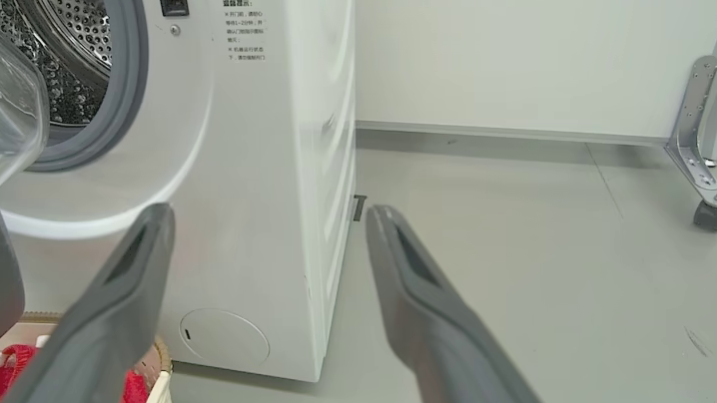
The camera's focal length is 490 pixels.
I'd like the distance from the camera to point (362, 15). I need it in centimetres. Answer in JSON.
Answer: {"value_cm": 87.6}
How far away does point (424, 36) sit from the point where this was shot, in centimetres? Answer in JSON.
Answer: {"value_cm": 89.4}
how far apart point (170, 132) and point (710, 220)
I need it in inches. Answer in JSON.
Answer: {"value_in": 32.6}
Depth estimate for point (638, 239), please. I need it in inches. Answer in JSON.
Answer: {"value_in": 33.5}
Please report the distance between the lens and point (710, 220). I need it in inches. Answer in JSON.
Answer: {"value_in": 34.0}
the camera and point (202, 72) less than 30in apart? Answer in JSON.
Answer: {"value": true}
